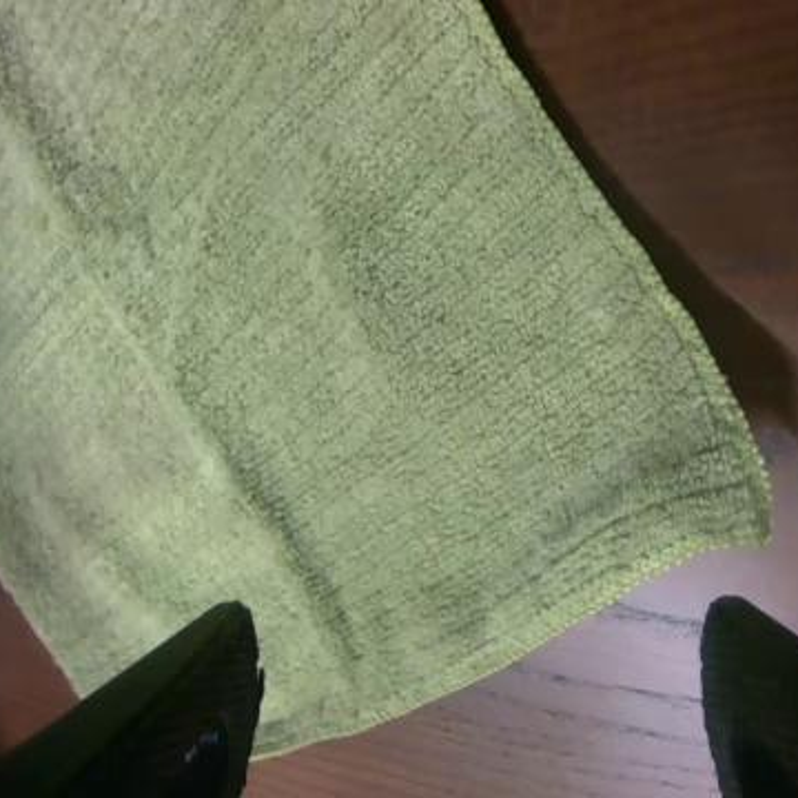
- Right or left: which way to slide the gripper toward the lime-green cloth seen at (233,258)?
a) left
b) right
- a
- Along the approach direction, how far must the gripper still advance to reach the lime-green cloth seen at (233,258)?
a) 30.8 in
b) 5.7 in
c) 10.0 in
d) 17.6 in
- b
